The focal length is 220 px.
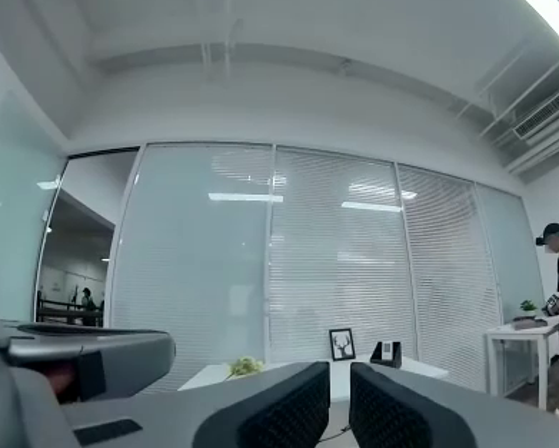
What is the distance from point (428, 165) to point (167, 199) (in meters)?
2.38

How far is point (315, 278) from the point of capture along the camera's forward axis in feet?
4.71

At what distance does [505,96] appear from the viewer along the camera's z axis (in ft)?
5.35

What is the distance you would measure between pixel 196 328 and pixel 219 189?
98.2cm

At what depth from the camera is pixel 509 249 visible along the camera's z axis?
5.145ft

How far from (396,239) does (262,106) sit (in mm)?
1726

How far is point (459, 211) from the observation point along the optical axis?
1711 millimetres

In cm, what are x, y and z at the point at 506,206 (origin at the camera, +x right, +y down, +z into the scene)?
(278.7, -35.3, 179.8)

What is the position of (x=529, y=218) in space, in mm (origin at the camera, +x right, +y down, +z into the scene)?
(3364, -252, 1755)

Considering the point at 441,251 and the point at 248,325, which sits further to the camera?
the point at 441,251

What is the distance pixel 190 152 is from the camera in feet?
5.95

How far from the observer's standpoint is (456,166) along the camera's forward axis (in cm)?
192.4

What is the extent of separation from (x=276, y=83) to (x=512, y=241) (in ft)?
10.60

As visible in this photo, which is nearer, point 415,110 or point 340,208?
point 340,208

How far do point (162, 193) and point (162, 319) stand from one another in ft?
2.97

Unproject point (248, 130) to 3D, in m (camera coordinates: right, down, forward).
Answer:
(-0.291, -0.807, 1.906)

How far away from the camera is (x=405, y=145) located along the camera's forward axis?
1.96 m

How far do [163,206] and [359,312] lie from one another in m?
1.62

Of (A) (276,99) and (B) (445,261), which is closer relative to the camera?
(B) (445,261)

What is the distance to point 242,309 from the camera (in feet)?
4.43

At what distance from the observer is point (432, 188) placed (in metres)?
1.79
